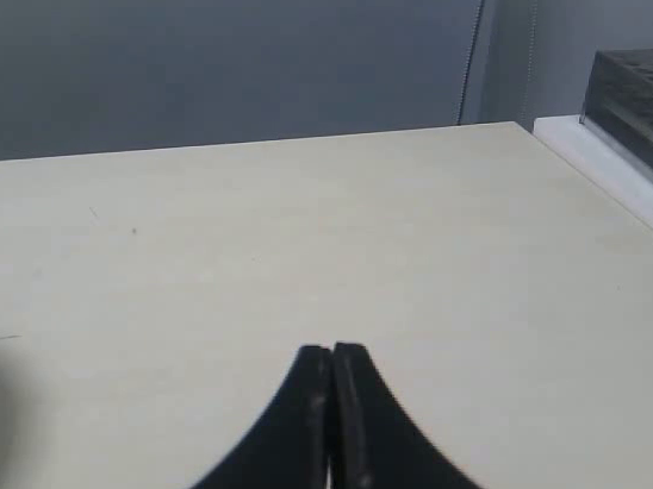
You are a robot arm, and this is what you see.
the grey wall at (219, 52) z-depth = 87.3 cm
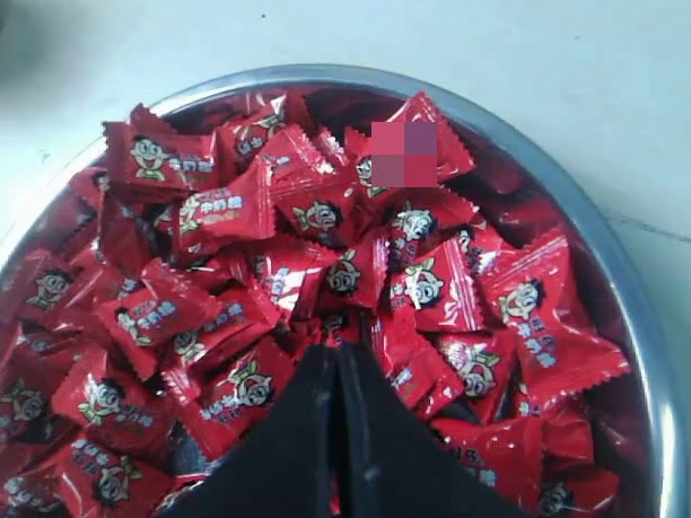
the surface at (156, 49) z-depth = 26.5 cm
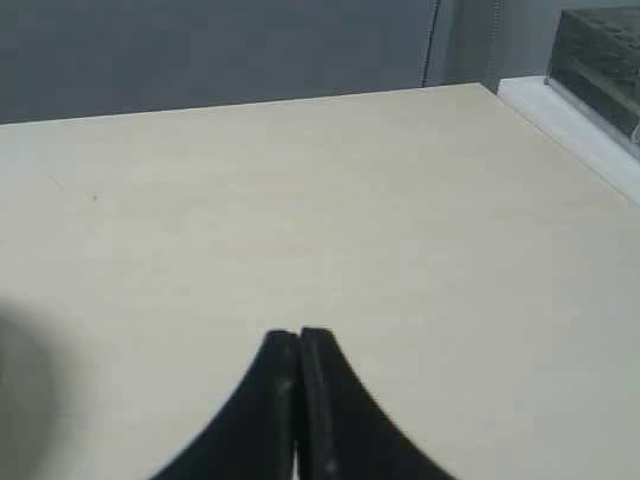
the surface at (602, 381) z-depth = 34.9 cm
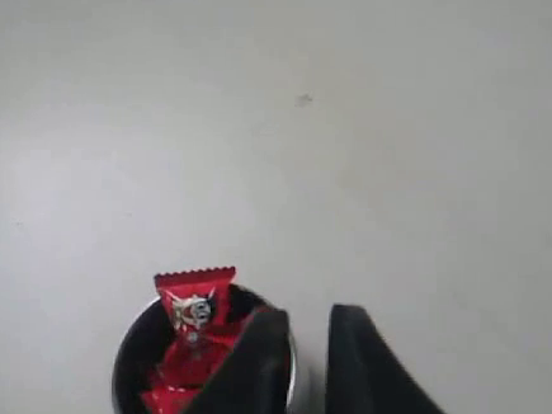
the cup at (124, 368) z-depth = 22.7 cm
